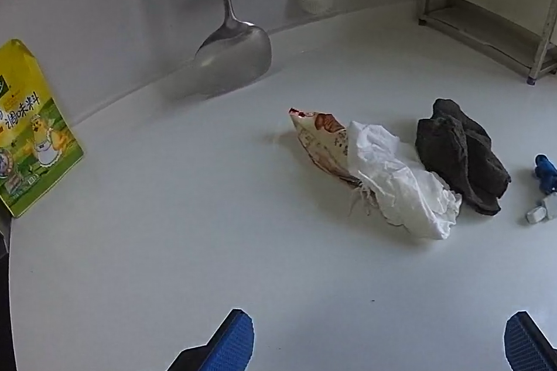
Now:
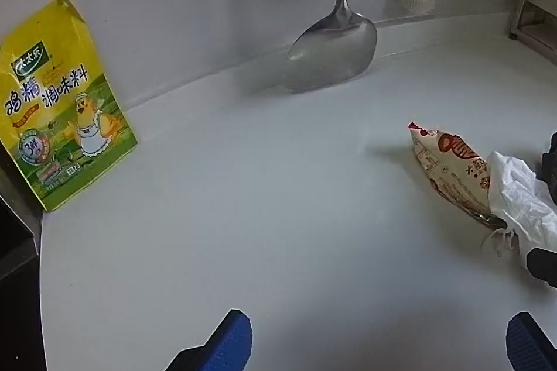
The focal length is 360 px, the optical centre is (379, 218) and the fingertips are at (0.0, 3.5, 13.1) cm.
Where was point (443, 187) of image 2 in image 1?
[318, 160]
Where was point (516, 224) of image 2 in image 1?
[370, 181]
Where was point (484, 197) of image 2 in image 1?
[345, 162]
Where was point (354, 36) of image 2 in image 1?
[248, 42]
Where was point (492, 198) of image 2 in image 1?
[350, 161]
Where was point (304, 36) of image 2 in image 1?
[204, 47]
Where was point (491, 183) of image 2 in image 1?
[349, 148]
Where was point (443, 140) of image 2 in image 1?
[318, 119]
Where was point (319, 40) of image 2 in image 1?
[218, 49]
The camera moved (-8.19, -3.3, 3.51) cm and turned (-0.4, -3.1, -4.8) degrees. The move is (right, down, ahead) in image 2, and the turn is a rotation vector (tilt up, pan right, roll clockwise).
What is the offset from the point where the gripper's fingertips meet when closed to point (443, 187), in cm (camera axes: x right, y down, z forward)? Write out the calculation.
Same point in image 1: (318, 160)
Lens distortion: small
Without the rotation = (318, 160) rotated by (0.4, 3.1, 4.8) degrees = (343, 154)
Parallax in x = 343 - 443 = -100 px
Pixels from centre = 343 - 379 = -36 px
Depth = (focal length · move right - pixels from centre · move ahead) / parallax = (360 · (-8.19) - (-36) · 3.51) / (-100) = (-2948.4 - (-126.36)) / (-100) = -2822.04 / (-100) = 28.2 cm
Right of the camera = (x - centre x) · depth / focal length = (443 - 379) · 28.2 / 360 = 5.0 cm
Down from the camera = (y - centre y) · depth / focal length = (187 - 218) · 28.2 / 360 = -2.4 cm
Offset = (right, down, depth) - fingertips = (5.0, -2.4, 28.2) - (0.0, 3.5, 13.1) = (5.0, -5.9, 15.1) cm
If I closed now, would that point be between the fingertips? no
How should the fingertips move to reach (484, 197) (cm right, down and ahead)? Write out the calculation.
Same point in image 1: (345, 162)
Lens distortion: small
Without the rotation = (345, 162) rotated by (0.4, 3.1, 4.8) degrees = (369, 158)
Parallax in x = 369 - 484 = -115 px
Pixels from centre = 369 - 379 = -10 px
Depth = (focal length · move right - pixels from centre · move ahead) / parallax = (360 · (-8.19) - (-10) · 3.51) / (-115) = (-2948.4 - (-35.1)) / (-115) = -2913.3 / (-115) = 25.3 cm
Right of the camera ≈ 7.6 cm
Down from the camera ≈ -1.5 cm
Offset = (right, down, depth) - fingertips = (7.6, -1.5, 25.3) - (0.0, 3.5, 13.1) = (7.6, -5.0, 12.2) cm
If I closed now, would that point be between the fingertips? no
